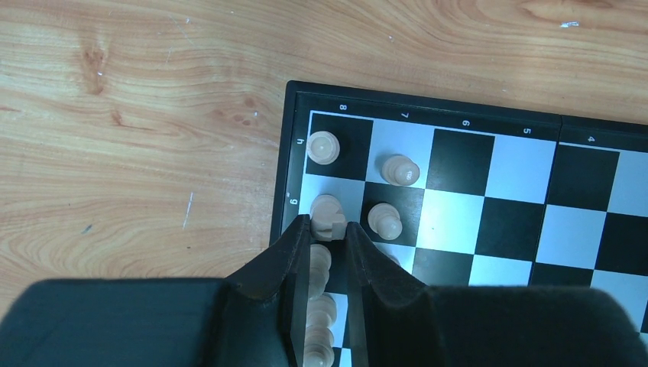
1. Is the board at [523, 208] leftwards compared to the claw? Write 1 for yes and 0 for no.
0
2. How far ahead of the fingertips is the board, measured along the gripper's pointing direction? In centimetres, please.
2.2 centimeters.
